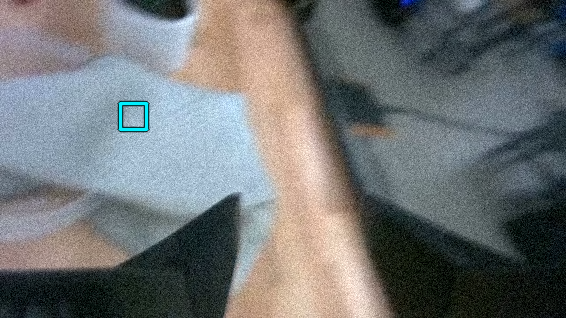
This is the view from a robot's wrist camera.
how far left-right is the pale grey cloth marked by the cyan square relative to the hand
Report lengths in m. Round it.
left by 0.13
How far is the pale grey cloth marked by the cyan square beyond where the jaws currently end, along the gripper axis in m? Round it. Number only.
0.13
